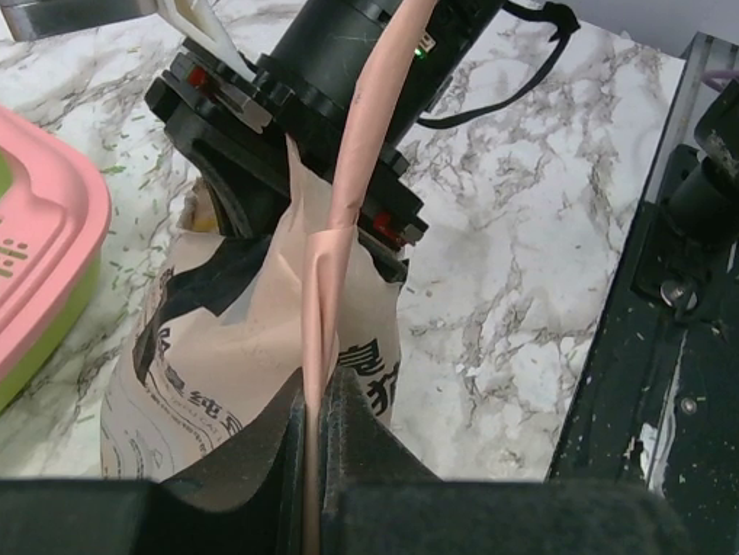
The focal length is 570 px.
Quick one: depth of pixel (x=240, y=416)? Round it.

about 0.18 metres

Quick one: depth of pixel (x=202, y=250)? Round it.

about 0.20 metres

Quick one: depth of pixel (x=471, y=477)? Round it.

about 0.38 metres

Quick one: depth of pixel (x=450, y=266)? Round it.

about 0.47 metres

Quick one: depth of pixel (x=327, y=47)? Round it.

about 0.19 metres

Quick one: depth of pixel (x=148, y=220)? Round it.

about 0.45 metres

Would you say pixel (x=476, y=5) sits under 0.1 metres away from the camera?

no

